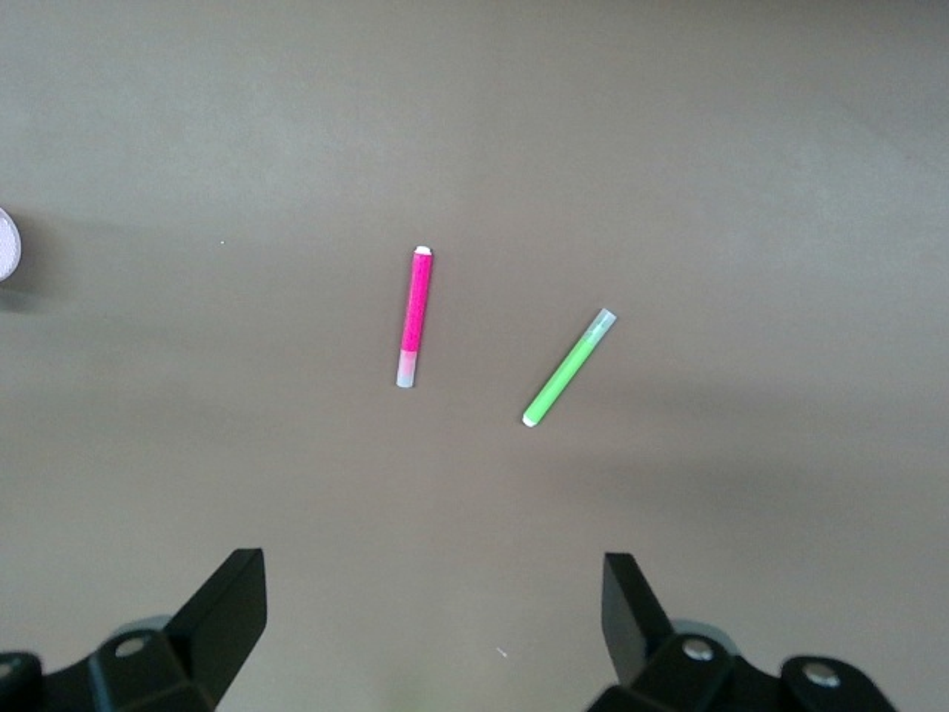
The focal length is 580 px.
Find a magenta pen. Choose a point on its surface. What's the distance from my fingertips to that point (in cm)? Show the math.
Where the fingertips would meet: at (440, 567), depth ≈ 16.4 cm
Magenta pen: at (415, 318), depth ≈ 53.5 cm
Forward = object depth - fingertip depth = 53.5 - 16.4 = 37.1 cm
Right of the fingertips ≈ -4.7 cm
Down from the fingertips ≈ -9.7 cm
Total distance = √(forward² + right² + down²) = √(37.1² + (-4.7)² + (-9.7)²) = 38.6 cm
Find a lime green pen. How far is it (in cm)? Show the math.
Position in the image: (568, 370)
Edge pixels: (525, 425), (611, 311)
Size in pixels = √((611 - 525)² + (425 - 311)²) = 143 px
Real size ≈ 13.6 cm
Depth = focal length × real size / size in pixels = 580 × 13.6 / 143 = 55.2 cm
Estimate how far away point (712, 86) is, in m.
0.495
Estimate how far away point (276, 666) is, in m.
0.638
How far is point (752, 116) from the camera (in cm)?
49.9
